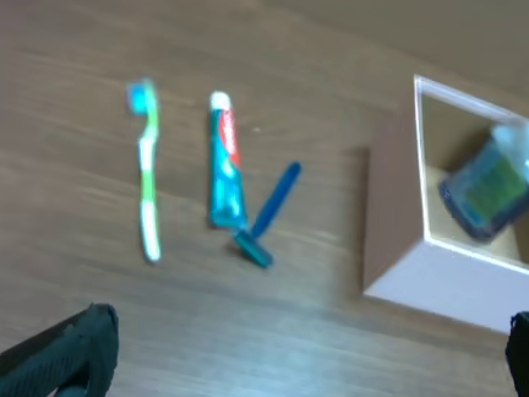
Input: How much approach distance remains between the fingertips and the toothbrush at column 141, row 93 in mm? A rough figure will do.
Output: 308 millimeters
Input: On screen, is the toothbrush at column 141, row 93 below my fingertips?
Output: No
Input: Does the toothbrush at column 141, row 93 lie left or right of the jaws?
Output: Left
